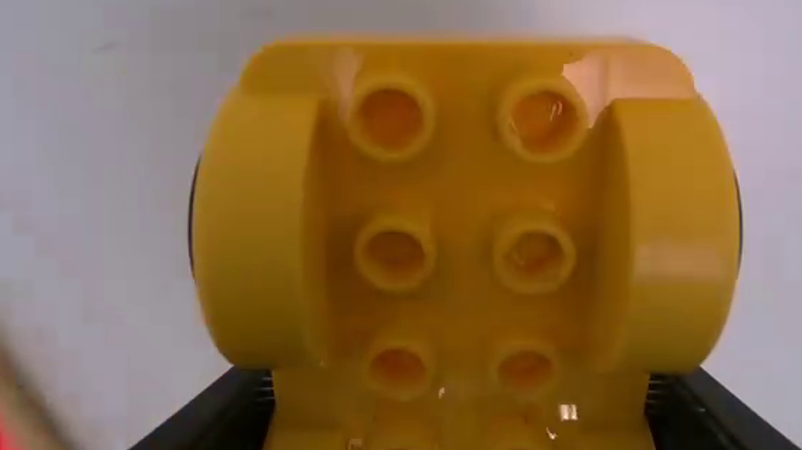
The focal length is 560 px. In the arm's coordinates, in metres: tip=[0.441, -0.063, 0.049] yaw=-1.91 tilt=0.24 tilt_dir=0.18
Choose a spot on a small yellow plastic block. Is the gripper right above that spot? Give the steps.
Small yellow plastic block: pixel (462, 237)
Going straight down, the gripper lands at: (459, 372)
Error right in the image ≈ 0.004 m
Error up in the image ≈ 0.032 m
Image right, in the arm's axes = (cos(yaw), sin(yaw)) = (cos(-1.91), sin(-1.91)) = (-0.333, -0.943)
Image up, in the arm's axes = (-sin(yaw), cos(yaw)) = (0.943, -0.333)
Move = error right × image right + error up × image up = 0.004 × (-0.333, -0.943) + 0.032 × (0.943, -0.333) = (0.029, -0.014) m
Goal = tip + move = (0.441, -0.063) + (0.029, -0.014) = (0.470, -0.077) m
Length of the move = √(0.029² + (-0.014)²) = 0.032 m
Lined up (within 0.02 m)? 0.032 ≥ 0.02, so no
